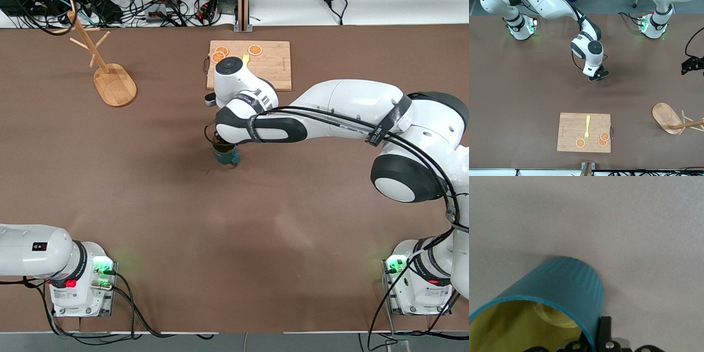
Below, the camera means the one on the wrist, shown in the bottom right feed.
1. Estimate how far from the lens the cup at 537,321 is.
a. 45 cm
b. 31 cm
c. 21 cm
c
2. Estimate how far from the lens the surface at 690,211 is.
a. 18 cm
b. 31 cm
a
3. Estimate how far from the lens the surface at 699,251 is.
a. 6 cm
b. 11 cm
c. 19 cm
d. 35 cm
c
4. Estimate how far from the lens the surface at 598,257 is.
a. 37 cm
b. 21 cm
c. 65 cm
b
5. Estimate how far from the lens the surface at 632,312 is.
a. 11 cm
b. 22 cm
b
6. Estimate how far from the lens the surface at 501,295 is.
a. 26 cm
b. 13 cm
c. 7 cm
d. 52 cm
b
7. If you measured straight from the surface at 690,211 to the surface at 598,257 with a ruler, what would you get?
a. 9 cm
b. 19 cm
a
